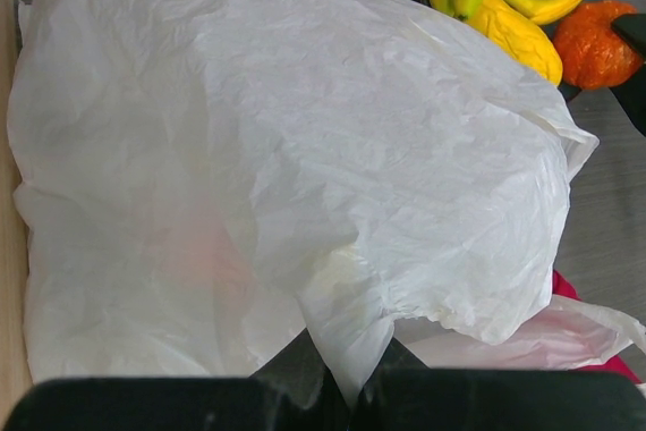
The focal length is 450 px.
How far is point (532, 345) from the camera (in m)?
0.317
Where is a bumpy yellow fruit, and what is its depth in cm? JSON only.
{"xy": [495, 19], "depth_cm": 36.4}
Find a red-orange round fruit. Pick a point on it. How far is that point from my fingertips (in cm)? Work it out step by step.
Where the fingertips would meet: pixel (346, 301), depth ≈ 14.9 cm
Red-orange round fruit: pixel (598, 61), depth ≈ 37.8 cm
Ahead = object depth − fingertip depth = 37.8 − 14.9 = 22.9 cm
Right of the fingertips ≈ 21.1 cm
Down from the fingertips ≈ -17.6 cm
Total distance = √(ahead² + right² + down²) = √(22.9² + 21.1² + (-17.6)²) = 35.8 cm
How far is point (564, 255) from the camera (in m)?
0.450
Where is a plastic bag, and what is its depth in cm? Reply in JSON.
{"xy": [543, 348], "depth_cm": 31.6}
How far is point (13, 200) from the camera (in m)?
0.260
